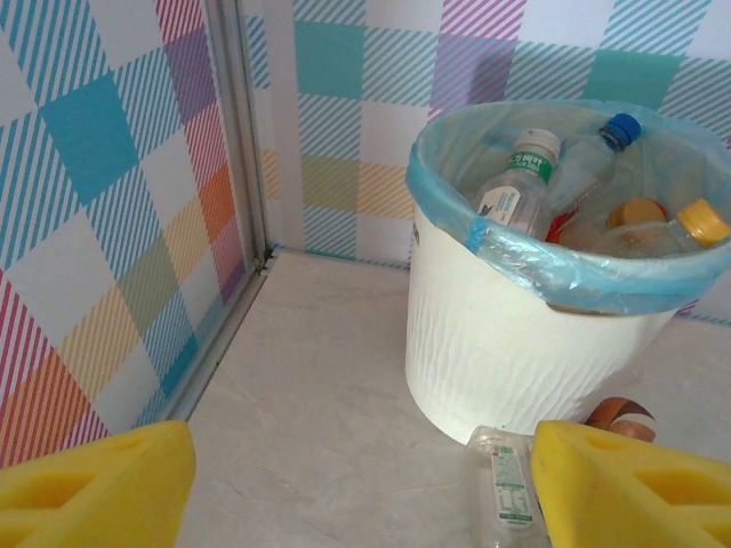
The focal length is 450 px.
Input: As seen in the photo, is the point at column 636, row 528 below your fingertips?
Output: Yep.
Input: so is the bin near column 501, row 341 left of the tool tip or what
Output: Nope.
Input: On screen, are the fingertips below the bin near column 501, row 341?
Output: Yep.
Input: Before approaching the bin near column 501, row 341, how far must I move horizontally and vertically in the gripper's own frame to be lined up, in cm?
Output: Go 11.5 centimeters to the right and 13.4 centimeters down.
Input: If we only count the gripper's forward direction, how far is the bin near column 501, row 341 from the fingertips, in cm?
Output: 23.2 centimeters along the approach axis.
